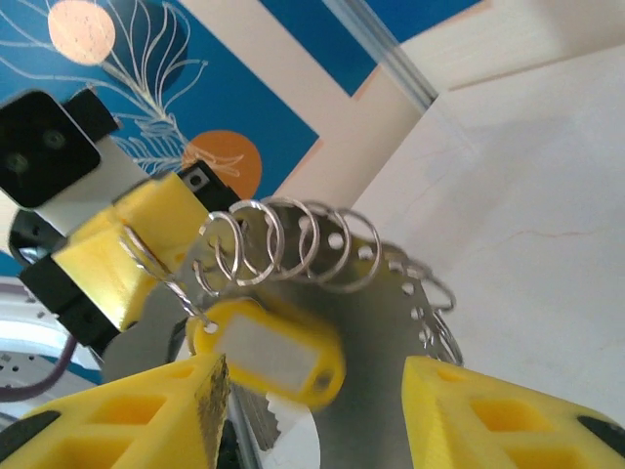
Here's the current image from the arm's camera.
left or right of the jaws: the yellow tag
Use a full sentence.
To grasp the yellow tag, the jaws have to slide left.

